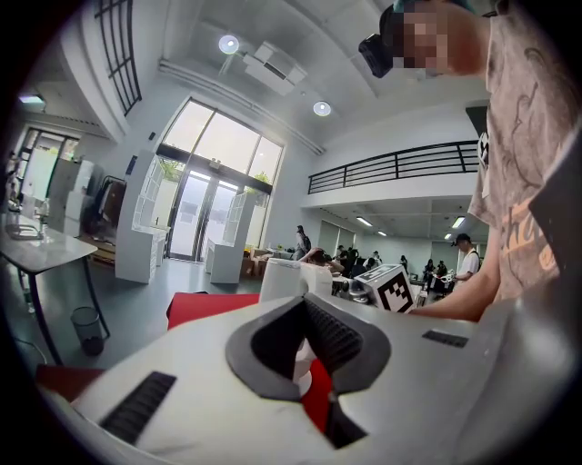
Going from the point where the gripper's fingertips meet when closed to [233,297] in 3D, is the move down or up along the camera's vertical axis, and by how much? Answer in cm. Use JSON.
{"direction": "down", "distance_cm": 25.4}

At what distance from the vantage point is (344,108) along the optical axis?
118.03 inches

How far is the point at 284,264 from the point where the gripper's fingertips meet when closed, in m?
0.120

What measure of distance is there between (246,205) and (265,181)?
153.3 centimetres

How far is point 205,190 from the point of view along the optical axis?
2.801 metres

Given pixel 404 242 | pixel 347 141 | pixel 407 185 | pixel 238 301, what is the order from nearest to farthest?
pixel 238 301 → pixel 407 185 → pixel 347 141 → pixel 404 242

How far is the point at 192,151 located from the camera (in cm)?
237.6

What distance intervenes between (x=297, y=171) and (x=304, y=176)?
278mm

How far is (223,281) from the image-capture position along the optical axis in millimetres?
2102

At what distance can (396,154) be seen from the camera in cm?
233.8

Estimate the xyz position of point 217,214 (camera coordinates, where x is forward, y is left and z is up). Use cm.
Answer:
(299.9, 187.9, 36.6)

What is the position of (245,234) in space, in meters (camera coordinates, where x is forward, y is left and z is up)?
(2.393, 0.932, -0.086)

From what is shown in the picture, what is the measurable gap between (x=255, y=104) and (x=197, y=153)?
1.876 meters

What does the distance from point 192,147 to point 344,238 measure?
568.4 centimetres

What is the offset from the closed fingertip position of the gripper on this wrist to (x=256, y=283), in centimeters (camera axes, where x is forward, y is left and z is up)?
(231.9, 75.4, -96.4)

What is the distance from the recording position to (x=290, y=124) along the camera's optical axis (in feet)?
11.212

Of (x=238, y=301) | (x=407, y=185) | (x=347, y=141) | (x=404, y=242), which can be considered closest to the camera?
(x=238, y=301)

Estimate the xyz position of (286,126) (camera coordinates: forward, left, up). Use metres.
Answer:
(3.346, 0.274, 2.945)

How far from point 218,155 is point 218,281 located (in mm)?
2852

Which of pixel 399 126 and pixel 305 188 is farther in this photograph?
pixel 305 188

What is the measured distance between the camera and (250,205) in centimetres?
244.7

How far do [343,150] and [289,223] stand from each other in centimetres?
267.4

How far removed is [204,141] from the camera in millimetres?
2552

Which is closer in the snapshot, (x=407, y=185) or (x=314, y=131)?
(x=407, y=185)

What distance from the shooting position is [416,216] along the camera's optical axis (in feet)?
9.760

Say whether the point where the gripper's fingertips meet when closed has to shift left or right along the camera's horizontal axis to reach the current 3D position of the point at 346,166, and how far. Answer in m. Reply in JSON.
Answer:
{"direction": "right", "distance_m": 1.310}

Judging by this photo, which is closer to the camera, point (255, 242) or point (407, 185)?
point (407, 185)
